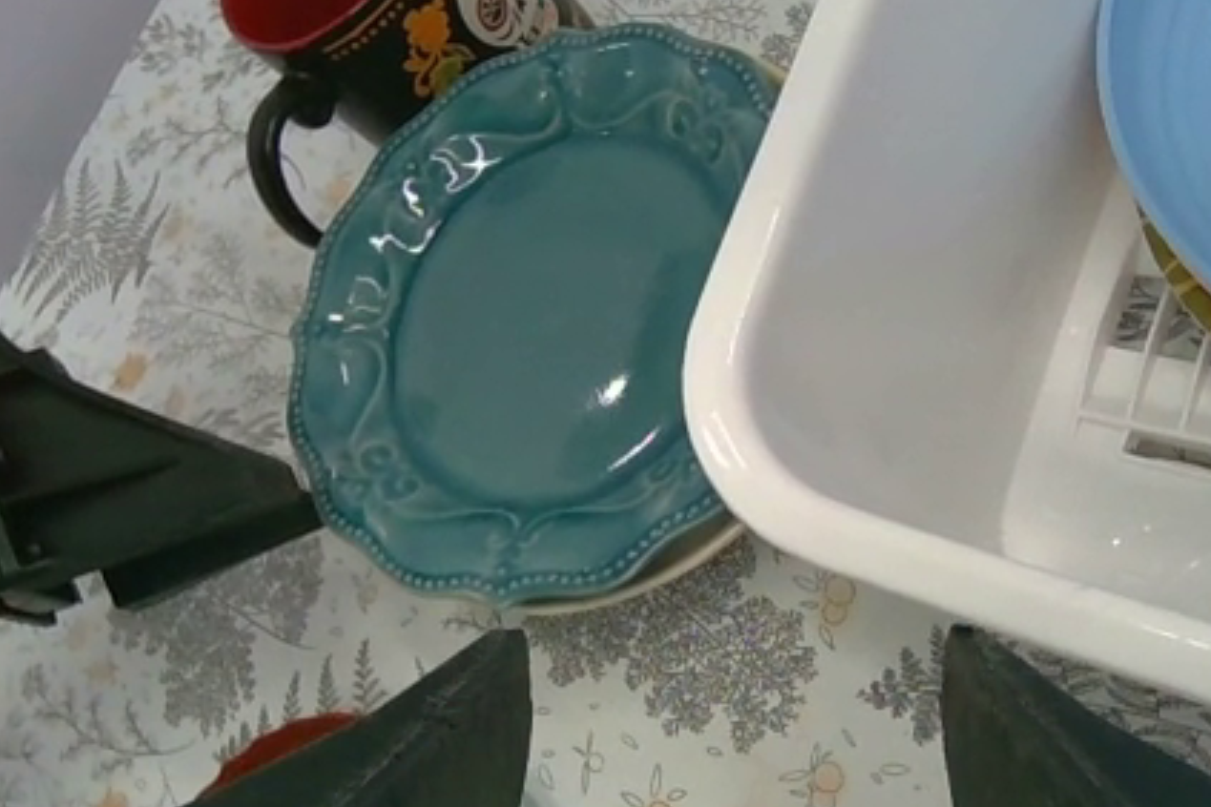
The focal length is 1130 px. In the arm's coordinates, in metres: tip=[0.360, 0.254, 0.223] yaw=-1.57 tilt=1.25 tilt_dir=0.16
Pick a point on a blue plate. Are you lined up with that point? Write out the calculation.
Blue plate: pixel (511, 264)
Spot straight below the gripper: (1047, 798)
Gap right in the picture ≈ -0.157 m
Gap up in the picture ≈ 0.183 m
Picture right, in the arm's axes = (cos(yaw), sin(yaw)) = (cos(-1.57), sin(-1.57)) = (0.001, -1.000)
Picture up, in the arm's axes = (-sin(yaw), cos(yaw)) = (1.000, 0.001)
Move = gap right * picture right + gap up * picture up = -0.157 * (0.001, -1.000) + 0.183 * (1.000, 0.001) = (0.183, 0.157) m
Goal = tip + move = (0.360, 0.254) + (0.183, 0.157) = (0.543, 0.411) m
Length of the move = sqrt(0.183^2 + 0.157^2) = 0.241 m
Lined up (within 0.02 m)? 0.241 >= 0.02, so no
